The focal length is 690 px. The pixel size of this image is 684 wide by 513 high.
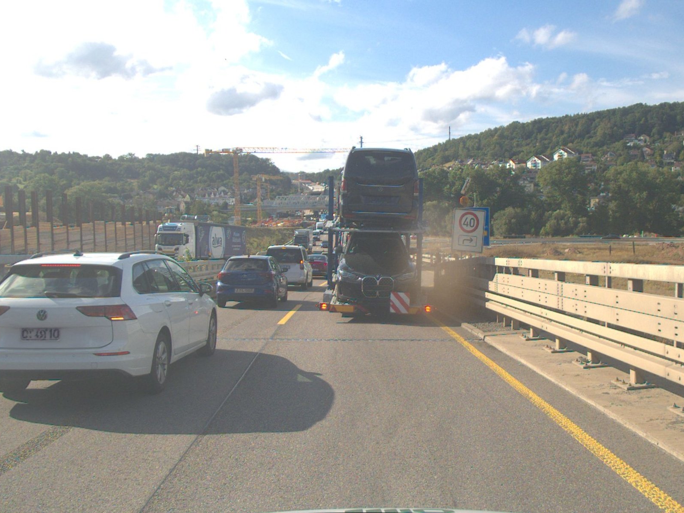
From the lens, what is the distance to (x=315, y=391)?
24.8ft

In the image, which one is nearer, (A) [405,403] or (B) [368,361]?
(A) [405,403]

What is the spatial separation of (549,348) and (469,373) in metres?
2.01

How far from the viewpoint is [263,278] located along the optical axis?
759 inches

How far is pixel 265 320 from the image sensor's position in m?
15.4

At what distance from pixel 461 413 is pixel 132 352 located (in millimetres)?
3163

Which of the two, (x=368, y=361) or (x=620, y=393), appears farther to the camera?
(x=368, y=361)

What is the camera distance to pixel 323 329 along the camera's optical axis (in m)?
13.8

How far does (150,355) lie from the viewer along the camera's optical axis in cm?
698

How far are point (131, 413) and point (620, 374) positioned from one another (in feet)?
17.9

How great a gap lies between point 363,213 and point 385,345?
478 centimetres

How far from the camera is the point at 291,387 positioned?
789cm

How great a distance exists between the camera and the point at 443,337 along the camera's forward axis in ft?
41.3

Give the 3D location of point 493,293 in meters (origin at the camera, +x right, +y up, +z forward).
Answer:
(3.06, -0.72, 13.80)

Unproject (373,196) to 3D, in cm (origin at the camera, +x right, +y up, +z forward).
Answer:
(71, 128, 1549)

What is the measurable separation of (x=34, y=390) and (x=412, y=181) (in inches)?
408

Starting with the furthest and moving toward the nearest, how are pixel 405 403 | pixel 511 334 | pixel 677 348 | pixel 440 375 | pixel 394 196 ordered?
pixel 394 196 > pixel 511 334 > pixel 440 375 > pixel 405 403 > pixel 677 348

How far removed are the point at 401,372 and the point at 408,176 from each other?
7.23 meters

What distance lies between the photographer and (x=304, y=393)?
7.44m

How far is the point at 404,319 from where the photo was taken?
15.7m

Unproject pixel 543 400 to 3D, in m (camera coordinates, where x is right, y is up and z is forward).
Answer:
(2.09, -1.42, 7.10)

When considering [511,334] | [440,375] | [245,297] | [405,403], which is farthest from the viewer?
[245,297]

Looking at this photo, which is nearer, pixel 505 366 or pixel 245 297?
pixel 505 366
